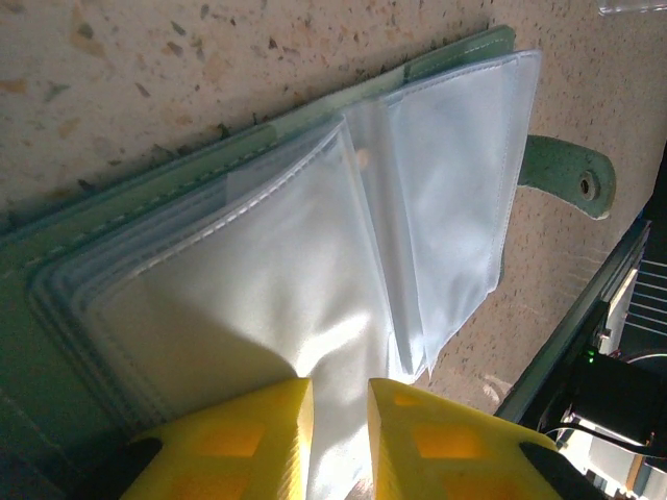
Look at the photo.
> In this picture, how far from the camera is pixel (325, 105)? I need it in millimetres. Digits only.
88
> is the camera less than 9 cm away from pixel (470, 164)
No.
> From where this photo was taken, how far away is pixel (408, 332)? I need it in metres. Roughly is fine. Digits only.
0.13
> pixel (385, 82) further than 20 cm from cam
No.
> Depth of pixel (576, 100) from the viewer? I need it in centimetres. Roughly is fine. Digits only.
21
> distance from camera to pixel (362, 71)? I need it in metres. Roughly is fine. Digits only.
0.10
